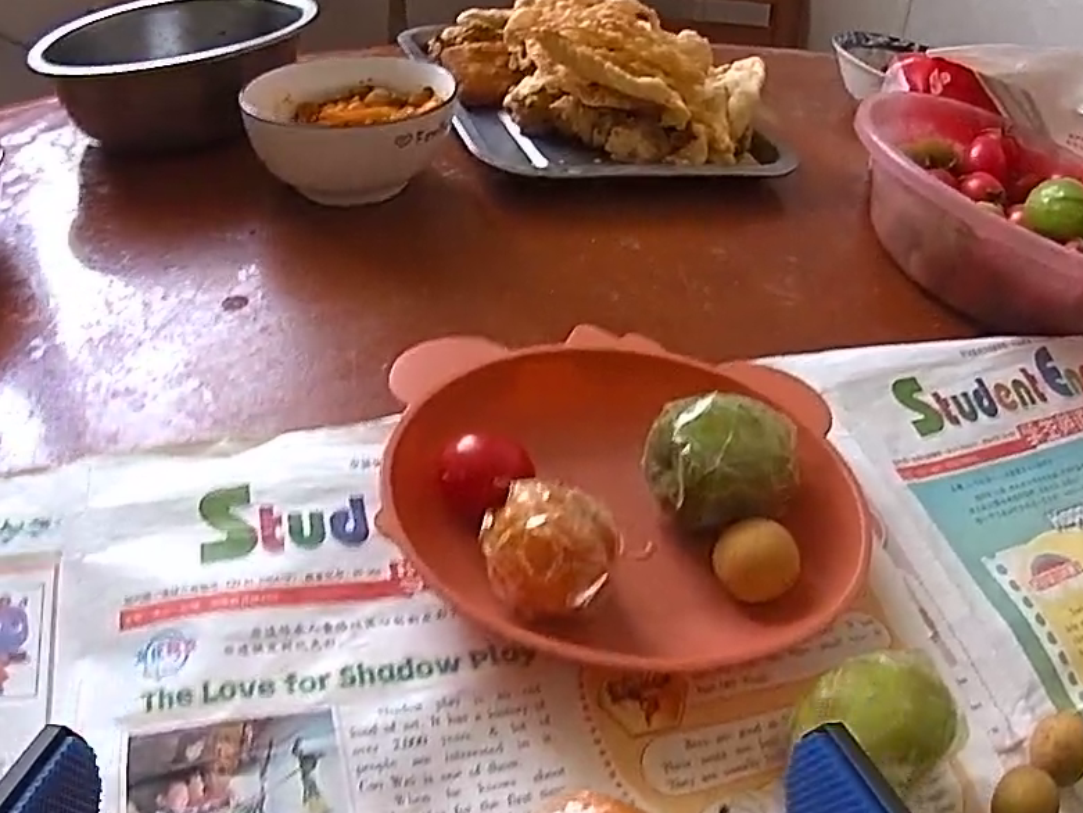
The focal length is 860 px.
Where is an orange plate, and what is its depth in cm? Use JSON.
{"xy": [580, 398], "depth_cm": 30.7}
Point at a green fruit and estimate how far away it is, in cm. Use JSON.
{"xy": [896, 706], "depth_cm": 19.4}
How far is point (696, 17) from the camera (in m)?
1.110
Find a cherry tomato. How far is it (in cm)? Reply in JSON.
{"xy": [480, 468], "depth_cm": 26.7}
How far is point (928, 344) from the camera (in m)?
0.348
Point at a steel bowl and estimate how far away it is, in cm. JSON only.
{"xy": [149, 74], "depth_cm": 41.5}
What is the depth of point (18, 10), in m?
0.952
